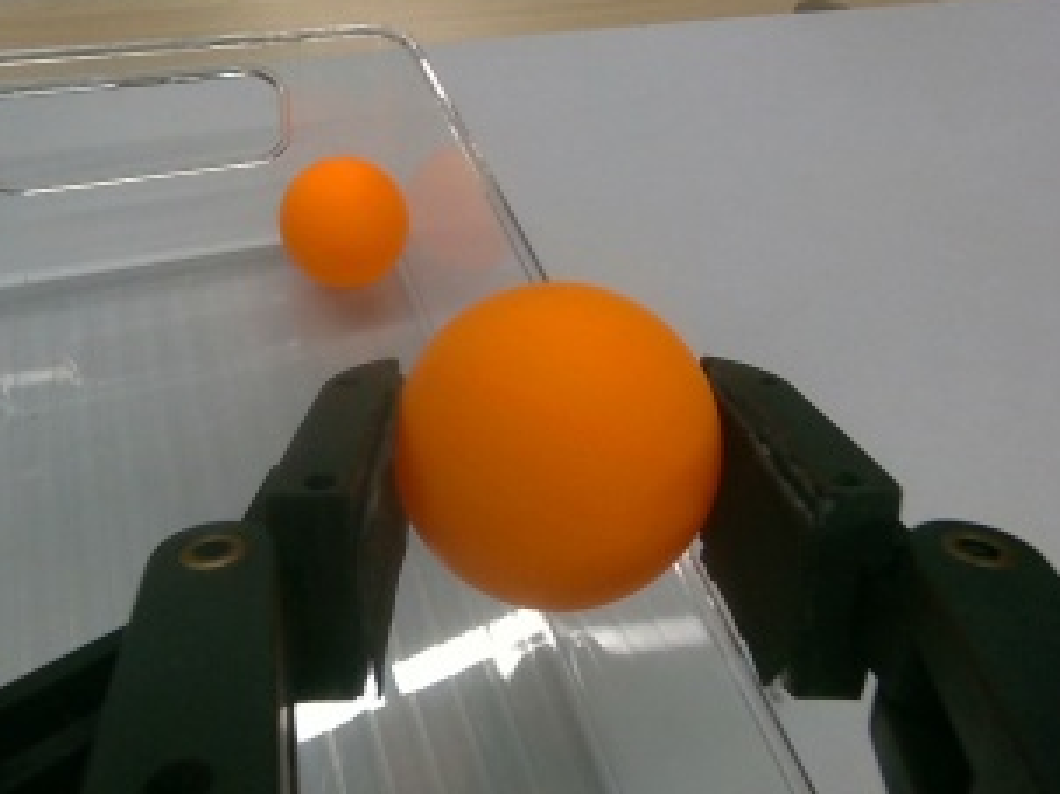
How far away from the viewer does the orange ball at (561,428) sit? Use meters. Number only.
0.070
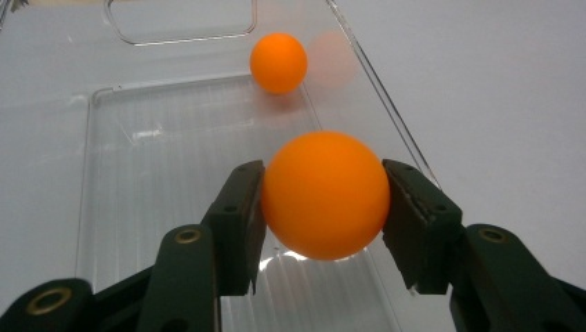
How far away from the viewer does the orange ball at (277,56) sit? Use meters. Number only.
0.196
